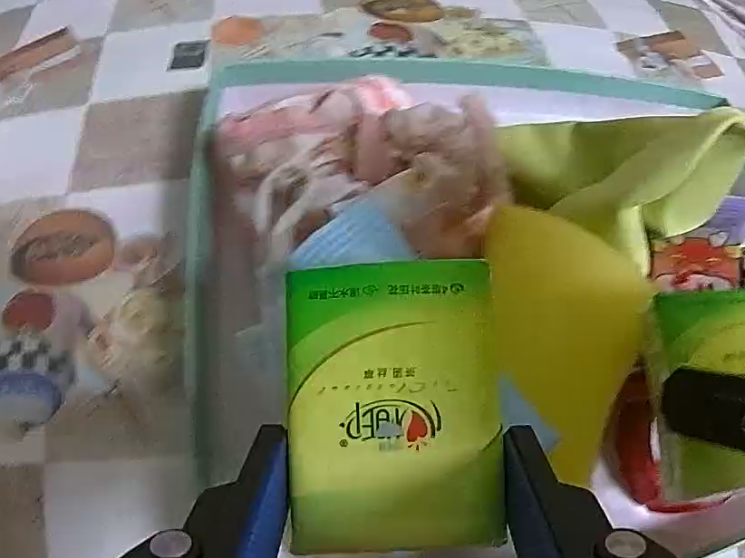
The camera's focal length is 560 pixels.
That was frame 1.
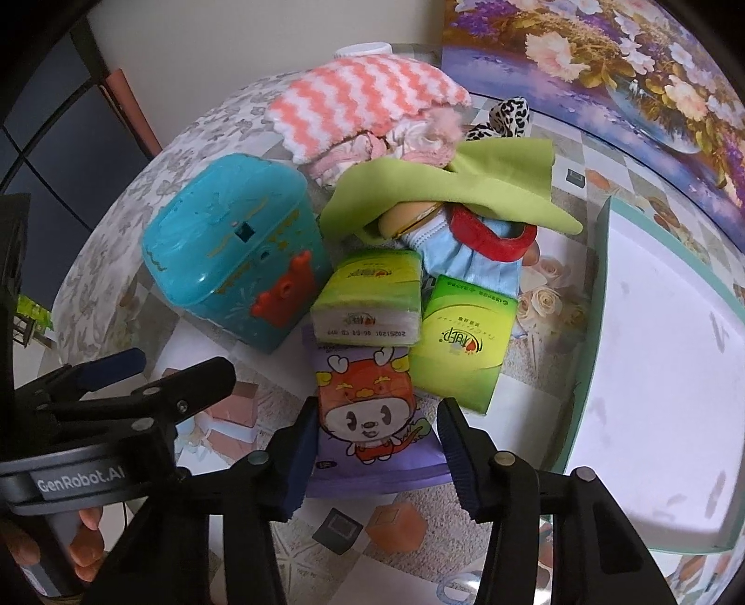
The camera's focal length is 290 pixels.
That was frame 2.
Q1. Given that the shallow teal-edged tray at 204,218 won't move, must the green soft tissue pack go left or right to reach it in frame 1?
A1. left

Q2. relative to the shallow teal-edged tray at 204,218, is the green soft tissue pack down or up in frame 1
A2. down

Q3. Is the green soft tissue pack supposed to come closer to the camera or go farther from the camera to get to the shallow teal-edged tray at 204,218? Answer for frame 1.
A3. farther

